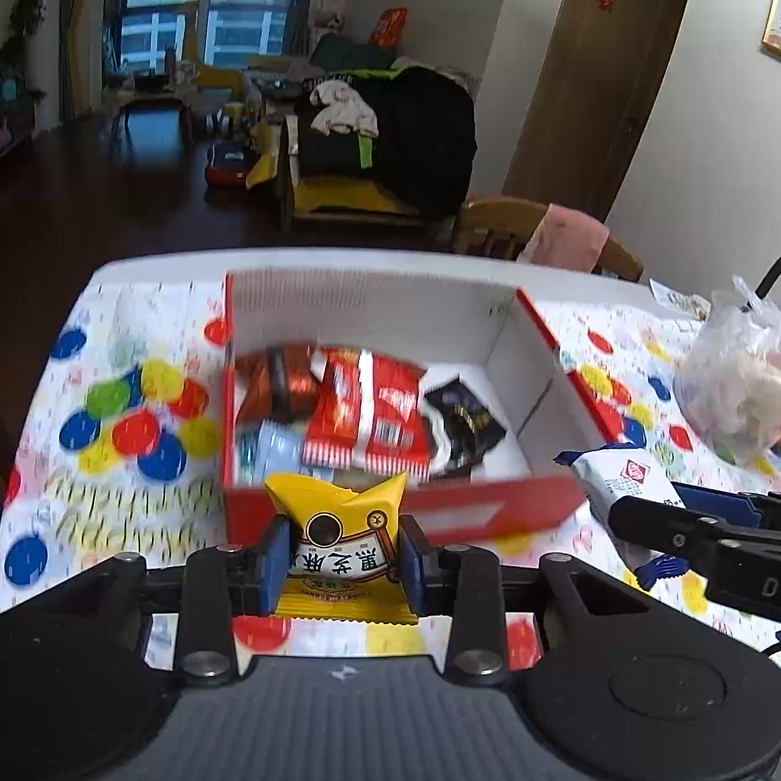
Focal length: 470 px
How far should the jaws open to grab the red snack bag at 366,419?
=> 7.9 cm.
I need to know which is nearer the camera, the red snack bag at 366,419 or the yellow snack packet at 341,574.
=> The yellow snack packet.
